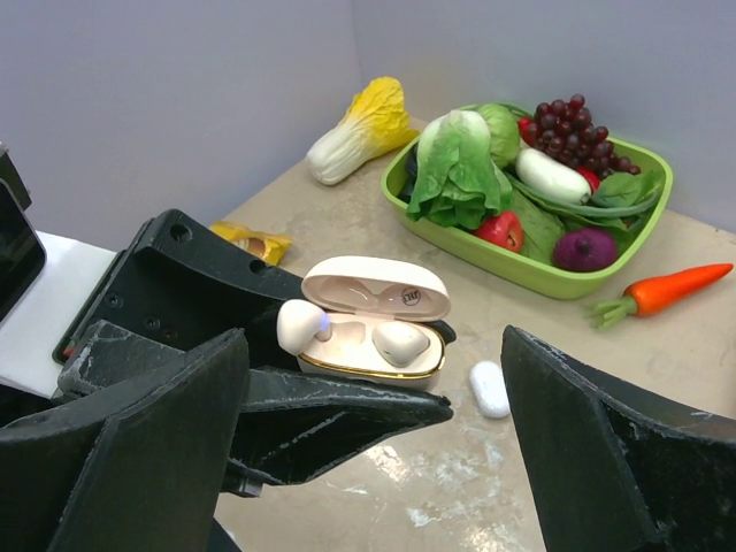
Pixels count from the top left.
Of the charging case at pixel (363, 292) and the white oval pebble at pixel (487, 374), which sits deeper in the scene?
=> The white oval pebble
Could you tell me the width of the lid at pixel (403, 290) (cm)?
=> About 2.1cm
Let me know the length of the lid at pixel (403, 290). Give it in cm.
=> About 5.0cm
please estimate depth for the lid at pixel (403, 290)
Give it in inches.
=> About 6.2in
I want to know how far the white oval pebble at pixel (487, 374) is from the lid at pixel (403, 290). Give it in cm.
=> About 38.6cm
